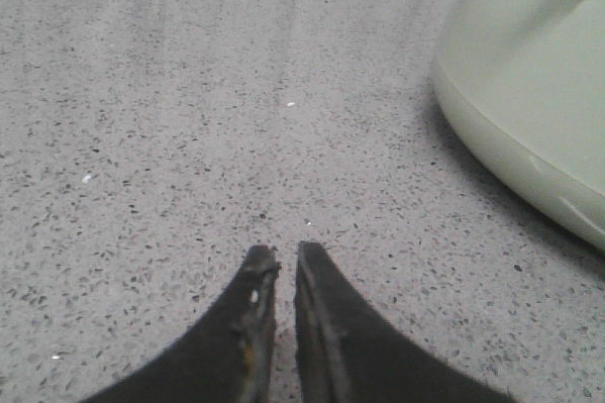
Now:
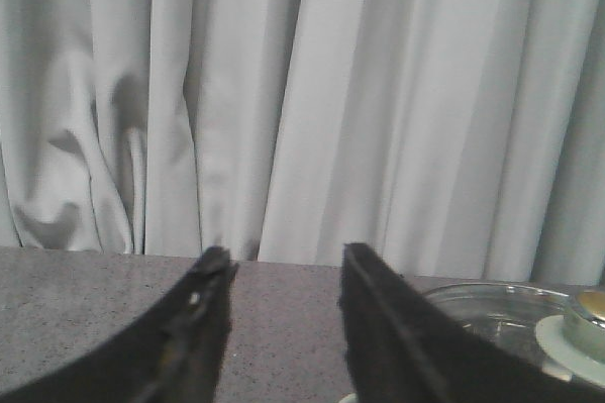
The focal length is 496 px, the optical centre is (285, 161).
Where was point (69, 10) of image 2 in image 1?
out of view
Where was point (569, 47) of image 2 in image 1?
out of view
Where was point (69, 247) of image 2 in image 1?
out of view
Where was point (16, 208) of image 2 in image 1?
out of view
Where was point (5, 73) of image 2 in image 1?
out of view
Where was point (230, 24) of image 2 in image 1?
out of view
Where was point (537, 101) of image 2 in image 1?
out of view
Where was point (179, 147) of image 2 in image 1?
out of view
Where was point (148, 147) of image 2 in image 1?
out of view
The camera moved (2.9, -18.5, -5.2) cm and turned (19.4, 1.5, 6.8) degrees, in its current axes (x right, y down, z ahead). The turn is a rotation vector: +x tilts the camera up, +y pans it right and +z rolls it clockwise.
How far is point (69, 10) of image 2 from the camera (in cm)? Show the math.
Same point in image 1: out of view, so can't triangulate
Depth by eye: about 62.7 cm
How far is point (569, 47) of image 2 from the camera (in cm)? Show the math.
Same point in image 1: out of view, so can't triangulate
Depth by eye: about 63.9 cm
